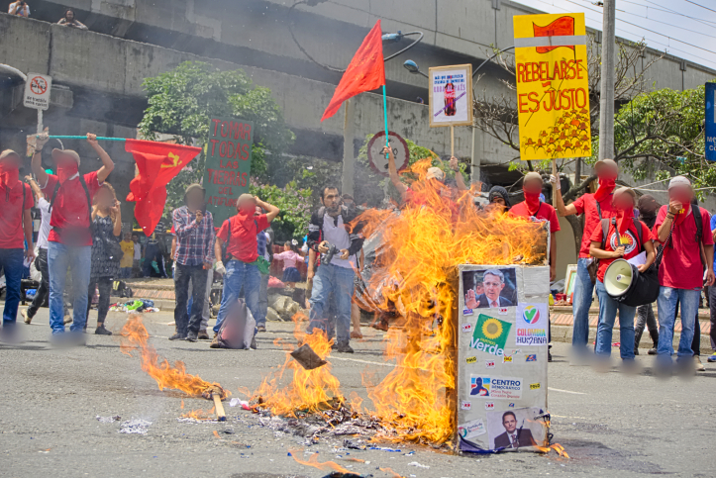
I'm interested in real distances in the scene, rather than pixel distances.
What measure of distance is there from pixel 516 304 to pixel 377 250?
3.64 feet

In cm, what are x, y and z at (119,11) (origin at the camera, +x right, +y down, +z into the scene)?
(-840, -801, 2497)

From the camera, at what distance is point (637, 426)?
4410 millimetres

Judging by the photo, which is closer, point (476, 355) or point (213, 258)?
point (476, 355)

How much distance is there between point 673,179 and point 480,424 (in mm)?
4226

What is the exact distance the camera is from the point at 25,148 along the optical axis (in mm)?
19328

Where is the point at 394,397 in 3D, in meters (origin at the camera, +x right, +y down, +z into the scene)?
(0.21, 0.89, 4.01)

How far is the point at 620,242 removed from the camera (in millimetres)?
6758

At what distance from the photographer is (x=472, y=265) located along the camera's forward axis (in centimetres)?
349

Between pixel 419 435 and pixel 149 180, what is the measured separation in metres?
5.24

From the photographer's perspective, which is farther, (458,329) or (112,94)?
(112,94)

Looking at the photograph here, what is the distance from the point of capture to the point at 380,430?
3912 millimetres

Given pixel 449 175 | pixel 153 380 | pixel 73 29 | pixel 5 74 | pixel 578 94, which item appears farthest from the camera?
pixel 449 175

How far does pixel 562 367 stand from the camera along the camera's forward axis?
7.38 m

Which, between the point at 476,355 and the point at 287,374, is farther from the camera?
the point at 287,374

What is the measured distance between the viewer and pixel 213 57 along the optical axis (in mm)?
26062

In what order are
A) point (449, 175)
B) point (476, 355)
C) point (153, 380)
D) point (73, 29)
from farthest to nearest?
point (449, 175)
point (73, 29)
point (153, 380)
point (476, 355)

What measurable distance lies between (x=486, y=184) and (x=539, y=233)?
1199 inches

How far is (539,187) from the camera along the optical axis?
6.68 m

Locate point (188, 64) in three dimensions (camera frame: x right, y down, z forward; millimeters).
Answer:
(-5574, -5737, 23359)

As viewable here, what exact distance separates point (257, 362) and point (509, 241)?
3.71 metres

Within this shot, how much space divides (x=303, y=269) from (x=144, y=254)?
5315mm

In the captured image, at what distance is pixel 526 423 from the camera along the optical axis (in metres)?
3.53
